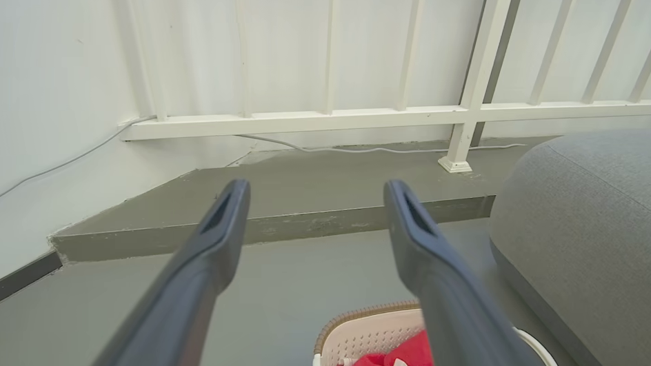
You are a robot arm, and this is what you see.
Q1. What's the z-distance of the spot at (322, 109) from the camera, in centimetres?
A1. 82.4

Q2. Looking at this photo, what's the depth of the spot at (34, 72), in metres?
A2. 0.532

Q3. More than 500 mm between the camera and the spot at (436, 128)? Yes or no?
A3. Yes

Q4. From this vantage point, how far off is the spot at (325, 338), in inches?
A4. 18.1

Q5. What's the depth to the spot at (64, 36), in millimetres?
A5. 553

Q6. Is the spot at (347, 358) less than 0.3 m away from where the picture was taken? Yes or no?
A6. No

